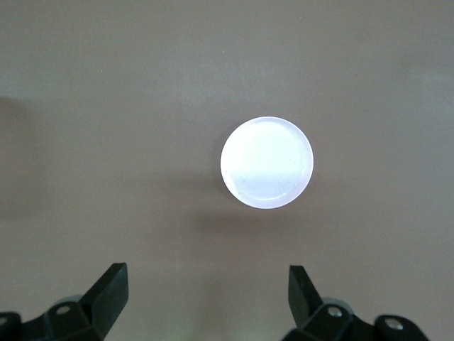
Looking at the picture, what's the actual width of the white plate at [267, 158]? (in millimetres) Roughly is fine.
Just about 184 millimetres.

Camera distance of the white plate at [267, 158]? (in millimetres) Roughly is fine.
It's about 557 millimetres away.

